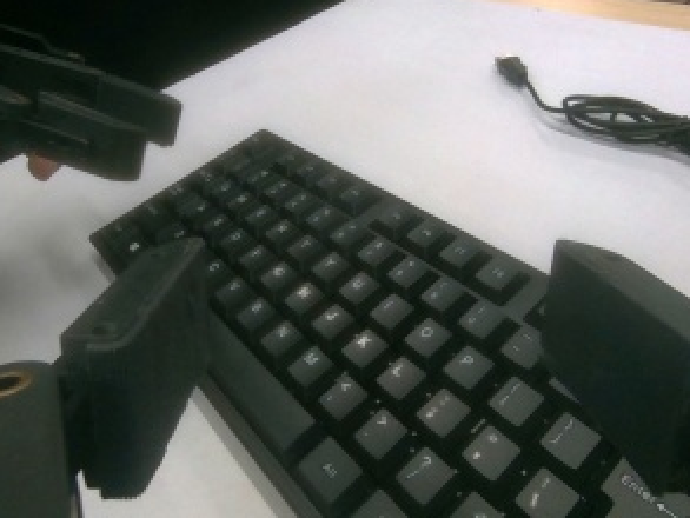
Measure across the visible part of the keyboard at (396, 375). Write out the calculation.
Actual span ≈ 12.5 cm
Endpoints: (266, 473), (536, 271)
Span in pixels = √((536 - 266)² + (473 - 271)²) = 337 px
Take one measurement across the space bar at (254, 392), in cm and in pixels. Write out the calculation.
Actual span ≈ 1.6 cm
Endpoints: (238, 409), (272, 376)
Span in pixels = √((272 - 238)² + (409 - 376)²) = 47 px
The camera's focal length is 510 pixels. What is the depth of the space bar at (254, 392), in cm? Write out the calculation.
Distance from the camera = focal length · actual span / span in pixels = 510 · 1.6 / 47 = 17.4 cm
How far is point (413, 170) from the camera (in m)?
0.297
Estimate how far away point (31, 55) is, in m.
0.236
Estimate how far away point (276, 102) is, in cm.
39.0
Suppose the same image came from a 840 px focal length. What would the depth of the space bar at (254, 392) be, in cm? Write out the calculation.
Distance from the camera = focal length · actual span / span in pixels = 840 · 1.6 / 47 = 28.6 cm
